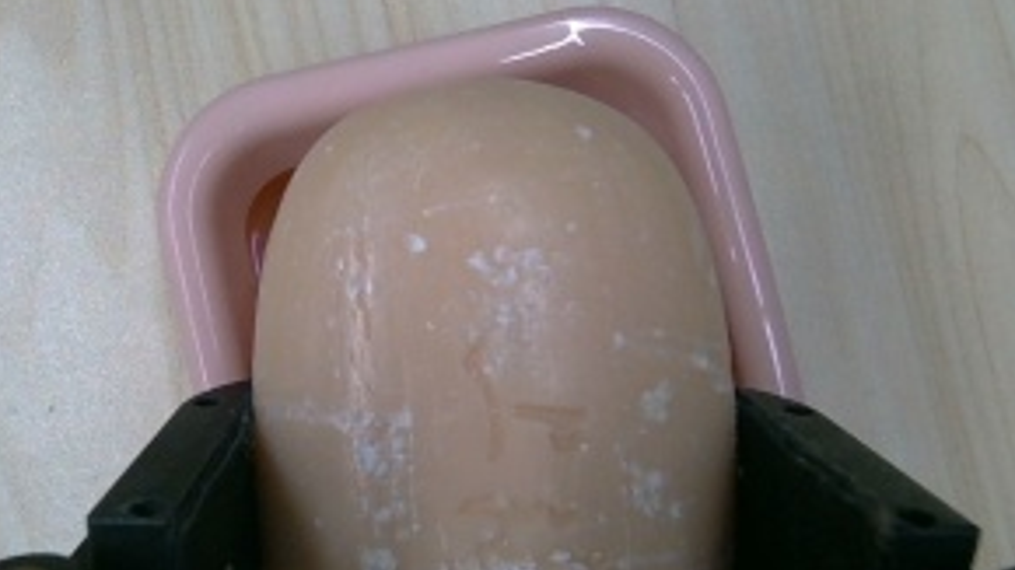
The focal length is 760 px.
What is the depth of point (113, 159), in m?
0.139
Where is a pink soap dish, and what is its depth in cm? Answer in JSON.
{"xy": [603, 54], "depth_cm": 11.0}
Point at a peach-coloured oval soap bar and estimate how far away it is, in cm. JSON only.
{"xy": [495, 431], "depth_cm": 7.0}
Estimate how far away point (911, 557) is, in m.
0.063
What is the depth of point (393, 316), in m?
0.072
